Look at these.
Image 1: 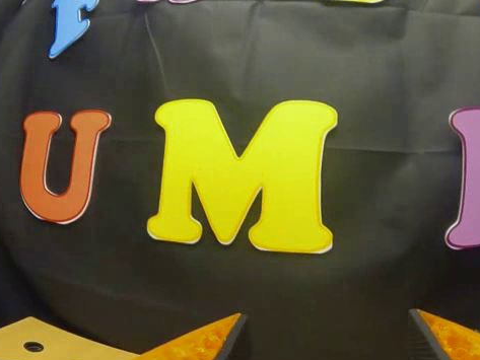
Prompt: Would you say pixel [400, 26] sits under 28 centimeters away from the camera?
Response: Nope.

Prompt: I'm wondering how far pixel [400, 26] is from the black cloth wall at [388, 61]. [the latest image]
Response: 11.3 centimeters.

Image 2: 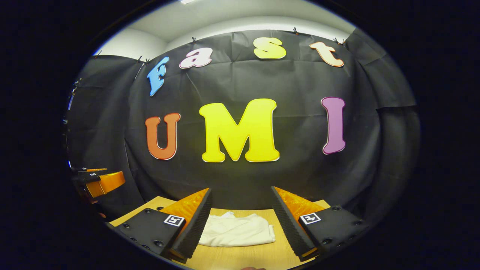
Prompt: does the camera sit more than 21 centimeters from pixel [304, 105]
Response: Yep.

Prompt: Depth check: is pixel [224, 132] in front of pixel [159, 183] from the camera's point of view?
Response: Yep.

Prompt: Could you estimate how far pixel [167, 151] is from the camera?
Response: 57.2 centimeters.

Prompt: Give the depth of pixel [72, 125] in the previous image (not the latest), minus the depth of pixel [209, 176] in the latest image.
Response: 15.3 centimeters.

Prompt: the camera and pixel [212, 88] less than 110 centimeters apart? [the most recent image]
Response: Yep.

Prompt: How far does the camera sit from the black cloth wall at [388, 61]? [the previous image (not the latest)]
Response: 54.3 centimeters.

